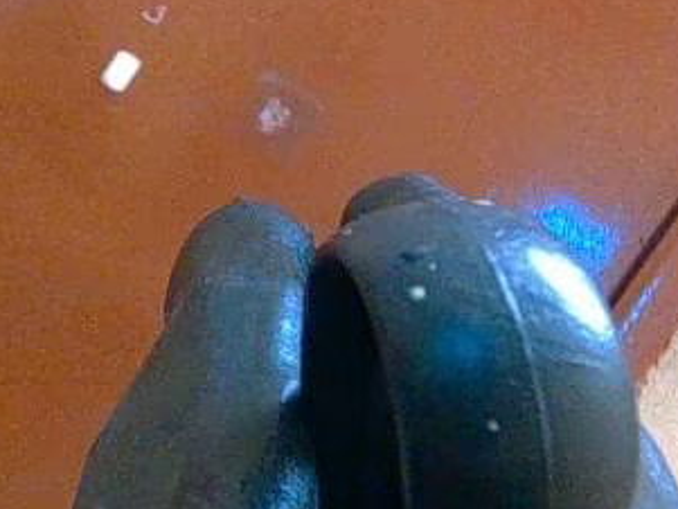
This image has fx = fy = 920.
Input: between the point at (x=372, y=347) and the point at (x=316, y=73) which is further from camera
Output: The point at (x=316, y=73).
Input: Between the point at (x=280, y=111) and the point at (x=372, y=347), what's the distance? Give it in cm.
Output: About 59.1 cm.
Input: What's the range from the camera to the point at (x=658, y=246)? Give it in cm.
Output: About 58.5 cm.
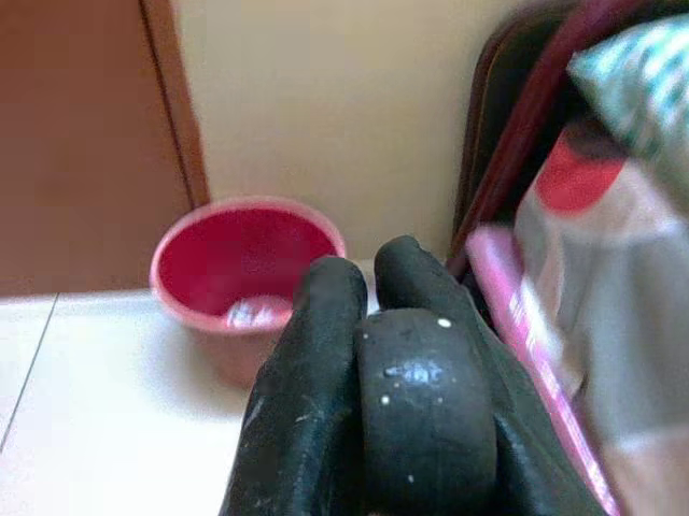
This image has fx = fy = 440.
Input: between the point at (x=139, y=124) and the point at (x=646, y=139) which is further from camera
Output: The point at (x=139, y=124).
Input: Between the point at (x=196, y=20) and the point at (x=139, y=124), what's the distance? Give it in cm.
Output: About 18.5 cm.
Input: What's the range from the camera to the point at (x=196, y=20)? Give it in cm.
Output: About 53.7 cm.
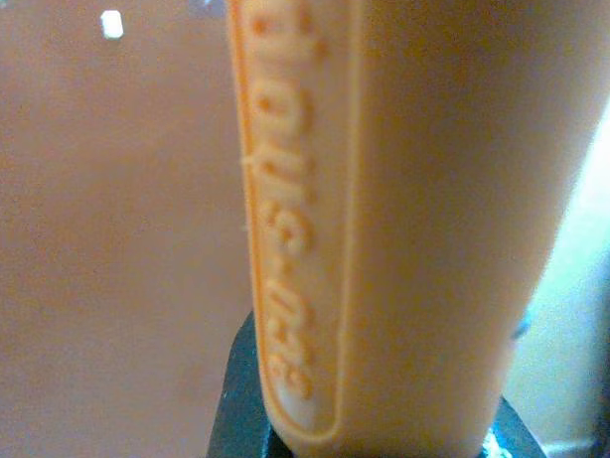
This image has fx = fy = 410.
Input: between the point at (x=596, y=321) and the point at (x=333, y=92) which is further from camera
Output: The point at (x=596, y=321).
Input: Between the point at (x=532, y=213) and the point at (x=467, y=111), what's the distance? Give it in cm.
Output: About 1.6 cm.
Input: What's the range from the camera to the point at (x=364, y=279)? Give it in cm.
Output: About 5.3 cm.
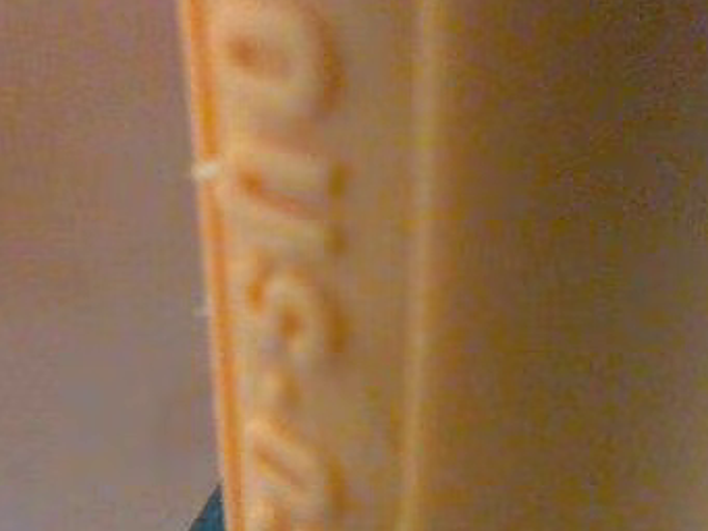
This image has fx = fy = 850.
Input: Between the point at (x=443, y=471) and the point at (x=341, y=268), what's the distance? Give it in cm.
Output: About 1.4 cm.
Input: What's the range from the camera to the point at (x=341, y=268)? Give it in cm.
Output: About 5.2 cm.
